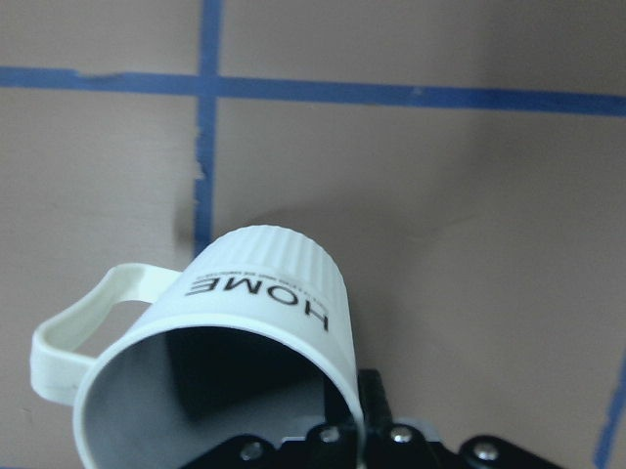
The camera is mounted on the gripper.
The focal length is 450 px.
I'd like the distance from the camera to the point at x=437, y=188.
23.0 cm
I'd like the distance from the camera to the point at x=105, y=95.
22.4 cm
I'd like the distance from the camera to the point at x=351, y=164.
22.8 cm
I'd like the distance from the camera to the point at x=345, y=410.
12.8 cm
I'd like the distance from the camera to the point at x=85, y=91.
22.4 cm
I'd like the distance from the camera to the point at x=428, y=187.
23.0 cm
